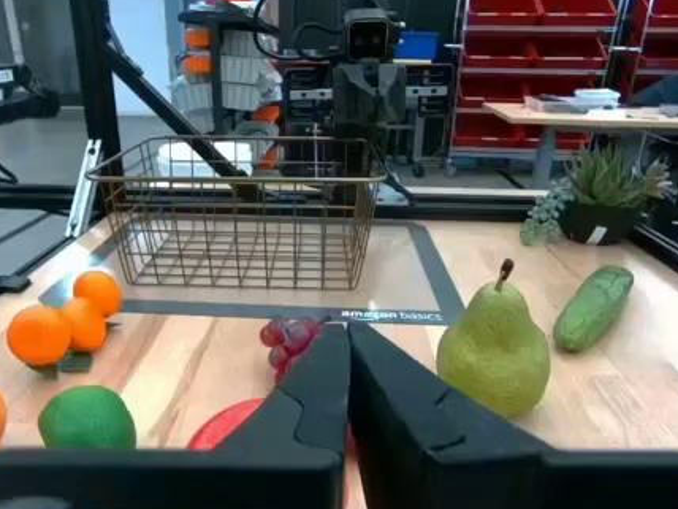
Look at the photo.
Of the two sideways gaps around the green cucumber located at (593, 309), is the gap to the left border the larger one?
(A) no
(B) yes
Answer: B
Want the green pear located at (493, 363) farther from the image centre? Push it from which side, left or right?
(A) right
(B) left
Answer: B
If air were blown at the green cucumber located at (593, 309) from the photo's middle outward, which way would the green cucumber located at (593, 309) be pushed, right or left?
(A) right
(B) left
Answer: A
